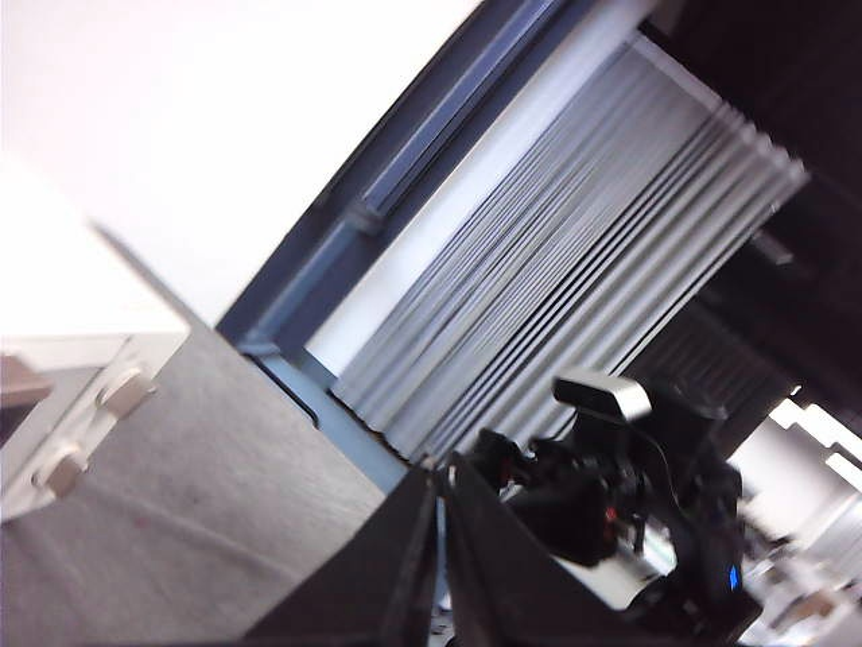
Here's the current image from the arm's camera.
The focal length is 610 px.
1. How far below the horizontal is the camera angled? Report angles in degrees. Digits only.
6
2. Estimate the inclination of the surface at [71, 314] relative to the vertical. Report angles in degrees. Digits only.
89
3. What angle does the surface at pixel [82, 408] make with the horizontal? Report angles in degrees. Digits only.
88
